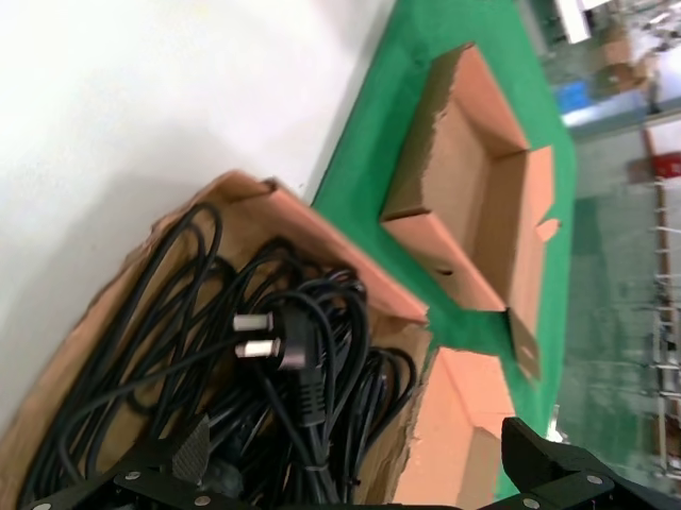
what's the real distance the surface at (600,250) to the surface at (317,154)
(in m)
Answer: about 3.984 m
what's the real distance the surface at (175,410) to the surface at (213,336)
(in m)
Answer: about 0.045 m
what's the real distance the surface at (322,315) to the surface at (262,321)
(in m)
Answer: about 0.040 m
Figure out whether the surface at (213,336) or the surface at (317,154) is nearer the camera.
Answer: the surface at (213,336)
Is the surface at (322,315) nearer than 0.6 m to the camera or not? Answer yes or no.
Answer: yes
